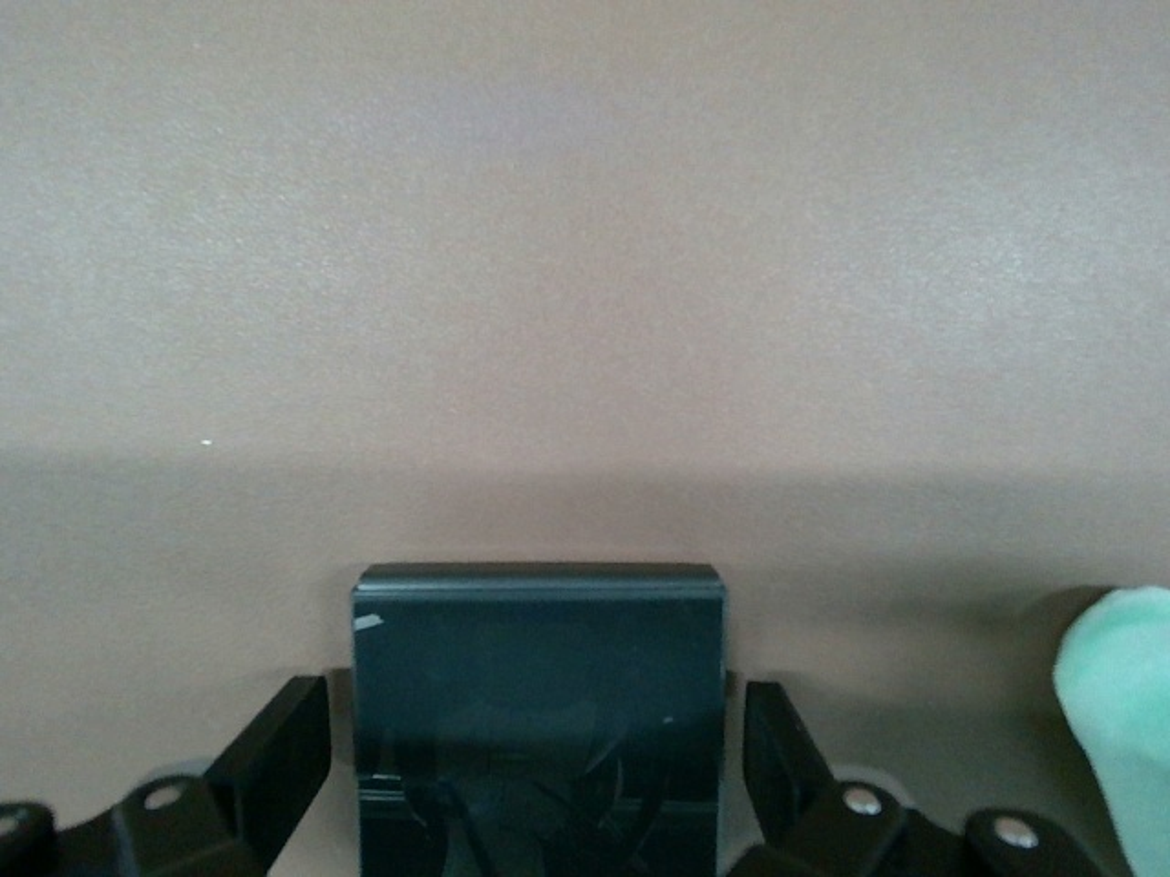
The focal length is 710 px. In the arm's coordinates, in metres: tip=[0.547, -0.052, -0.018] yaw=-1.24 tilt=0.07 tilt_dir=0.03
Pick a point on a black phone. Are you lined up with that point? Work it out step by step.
Black phone: pixel (534, 676)
Spot straight below the gripper: (543, 698)
Gap right in the picture ≈ -0.001 m
Gap up in the picture ≈ 0.015 m
Picture right, in the arm's axes = (cos(yaw), sin(yaw)) = (cos(-1.24), sin(-1.24)) = (0.325, -0.946)
Picture up, in the arm's axes = (-sin(yaw), cos(yaw)) = (0.946, 0.325)
Move = gap right × picture right + gap up × picture up = -0.001 × (0.325, -0.946) + 0.015 × (0.946, 0.325) = (0.014, 0.006) m
Goal = tip + move = (0.547, -0.052) + (0.014, 0.006) = (0.561, -0.046) m
Length of the move = √(0.014² + 0.006²) = 0.015 m
Lined up (within 0.02 m)? 0.015 < 0.02, so yes
